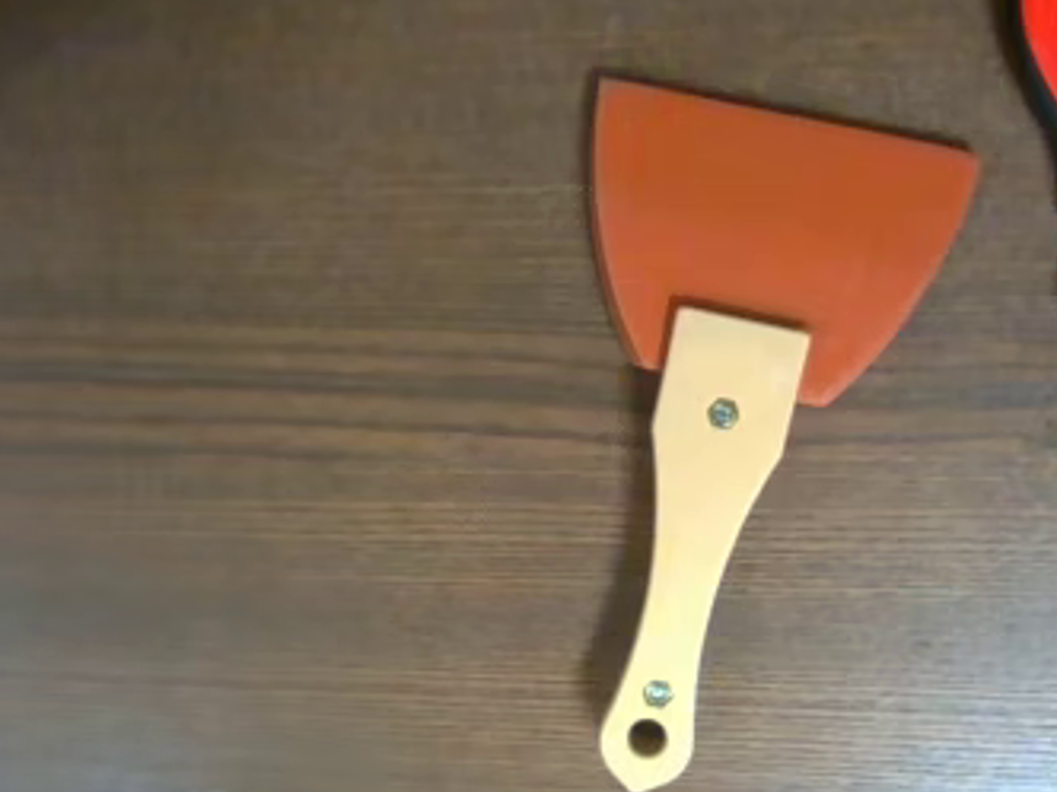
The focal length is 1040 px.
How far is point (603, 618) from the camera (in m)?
0.290
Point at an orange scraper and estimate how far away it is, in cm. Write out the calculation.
Location: (778, 214)
Edges: (654, 787), (790, 116)
Apparent span = √((790 − 654)² + (787 − 116)²) = 685 px
True span ≈ 17.9 cm
Depth = focal length × true span ÷ apparent span = 1040 × 17.9 ÷ 685 = 27.2 cm
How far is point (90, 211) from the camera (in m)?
0.291
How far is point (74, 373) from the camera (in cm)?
29.7
